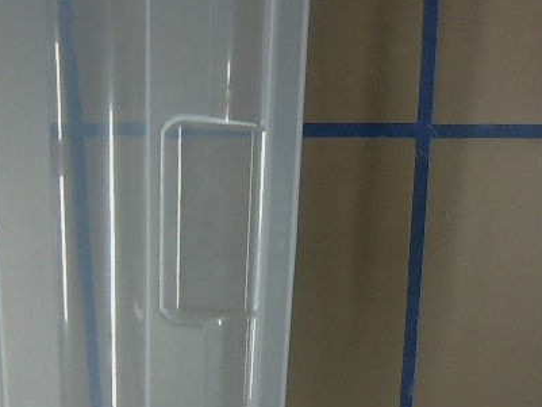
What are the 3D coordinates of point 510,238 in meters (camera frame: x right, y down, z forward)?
(0.175, 0.026, 0.448)

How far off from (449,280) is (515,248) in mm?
54

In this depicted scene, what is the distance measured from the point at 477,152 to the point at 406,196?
2.31 inches

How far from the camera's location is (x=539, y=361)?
0.472 meters

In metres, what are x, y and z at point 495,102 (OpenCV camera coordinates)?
(0.155, -0.070, 0.424)

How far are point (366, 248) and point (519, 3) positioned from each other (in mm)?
196

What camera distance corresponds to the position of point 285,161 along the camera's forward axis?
24.7 cm

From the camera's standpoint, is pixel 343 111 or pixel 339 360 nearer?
pixel 343 111

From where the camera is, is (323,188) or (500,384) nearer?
(323,188)

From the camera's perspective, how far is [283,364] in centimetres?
26.6

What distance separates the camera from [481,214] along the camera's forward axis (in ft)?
1.454

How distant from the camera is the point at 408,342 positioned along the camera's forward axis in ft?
1.535

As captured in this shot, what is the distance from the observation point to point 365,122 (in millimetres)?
427

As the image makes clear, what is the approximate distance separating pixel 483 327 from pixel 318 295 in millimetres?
129

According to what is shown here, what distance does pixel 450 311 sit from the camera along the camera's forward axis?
462 mm

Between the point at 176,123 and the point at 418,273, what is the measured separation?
0.204 m

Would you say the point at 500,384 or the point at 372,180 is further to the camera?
the point at 500,384

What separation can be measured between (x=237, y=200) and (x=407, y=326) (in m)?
0.159

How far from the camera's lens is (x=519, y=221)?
0.445 metres

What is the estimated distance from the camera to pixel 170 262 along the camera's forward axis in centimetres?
45.2

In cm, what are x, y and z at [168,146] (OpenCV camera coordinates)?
(-7.0, -3.9, 43.2)
